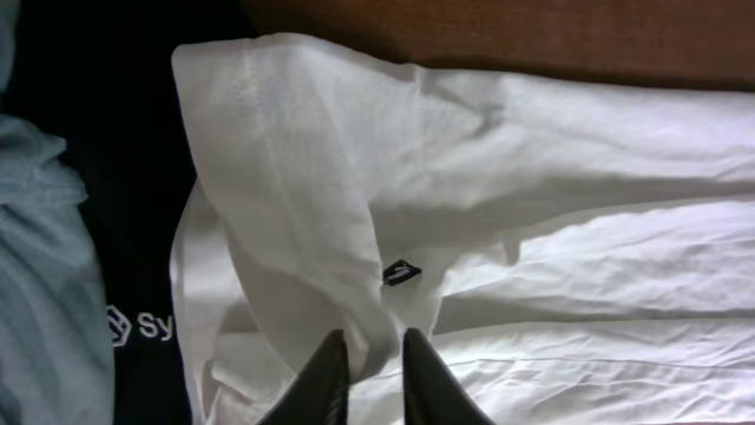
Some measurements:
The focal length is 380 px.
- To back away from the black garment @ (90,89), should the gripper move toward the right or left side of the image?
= right
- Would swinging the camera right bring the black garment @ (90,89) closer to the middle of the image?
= no
